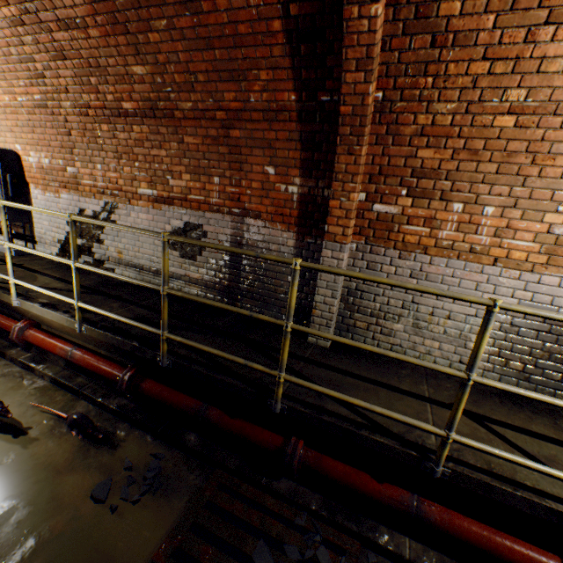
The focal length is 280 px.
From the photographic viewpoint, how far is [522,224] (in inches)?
103

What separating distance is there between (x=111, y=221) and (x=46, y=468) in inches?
135

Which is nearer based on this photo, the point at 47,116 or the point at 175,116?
the point at 175,116

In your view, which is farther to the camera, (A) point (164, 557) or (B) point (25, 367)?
(B) point (25, 367)

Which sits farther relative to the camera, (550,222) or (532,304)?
(532,304)

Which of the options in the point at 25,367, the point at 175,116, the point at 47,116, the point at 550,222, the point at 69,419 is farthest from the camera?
the point at 47,116

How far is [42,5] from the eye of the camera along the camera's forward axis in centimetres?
316

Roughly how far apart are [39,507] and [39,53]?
17.1 feet

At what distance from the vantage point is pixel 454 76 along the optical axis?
91.8 inches

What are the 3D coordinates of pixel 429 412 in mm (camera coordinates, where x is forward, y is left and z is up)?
(2531, -1333, -1175)

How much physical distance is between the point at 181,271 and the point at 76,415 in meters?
2.17

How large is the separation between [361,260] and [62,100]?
4.88 meters

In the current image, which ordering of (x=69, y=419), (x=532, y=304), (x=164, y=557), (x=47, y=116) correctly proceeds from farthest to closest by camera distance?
1. (x=47, y=116)
2. (x=69, y=419)
3. (x=532, y=304)
4. (x=164, y=557)

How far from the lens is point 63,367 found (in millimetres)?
3793

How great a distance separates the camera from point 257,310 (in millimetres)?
3967

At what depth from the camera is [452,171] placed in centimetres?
269

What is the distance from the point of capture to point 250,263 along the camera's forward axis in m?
3.84

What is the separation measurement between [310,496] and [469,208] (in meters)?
3.08

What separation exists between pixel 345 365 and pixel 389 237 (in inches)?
58.5

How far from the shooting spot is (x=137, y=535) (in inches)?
86.7

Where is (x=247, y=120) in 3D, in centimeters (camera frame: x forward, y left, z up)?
(324, 39, 185)

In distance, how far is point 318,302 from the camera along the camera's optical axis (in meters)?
3.36

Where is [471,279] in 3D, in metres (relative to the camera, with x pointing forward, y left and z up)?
(2.89, -1.94, 0.02)
